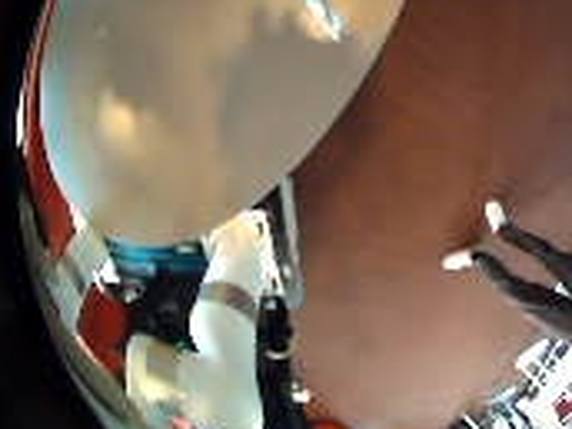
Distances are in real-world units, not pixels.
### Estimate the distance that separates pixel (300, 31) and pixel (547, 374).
Approximately 430.4 centimeters.

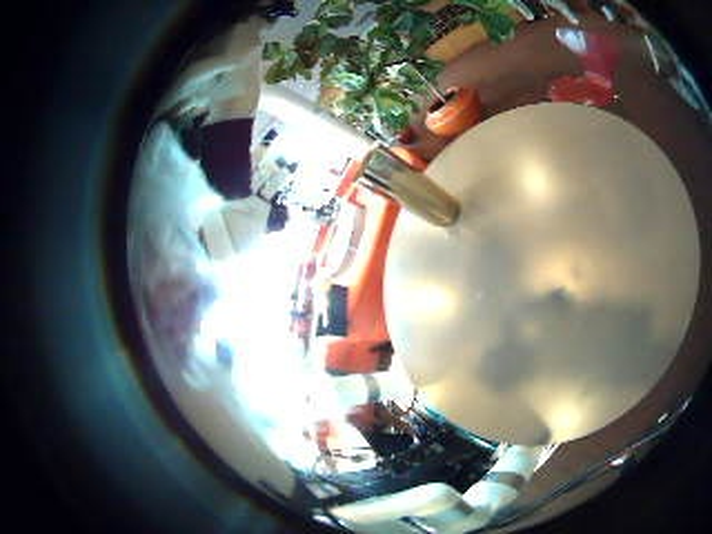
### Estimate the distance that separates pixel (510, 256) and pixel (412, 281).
Approximately 29.9 centimeters.

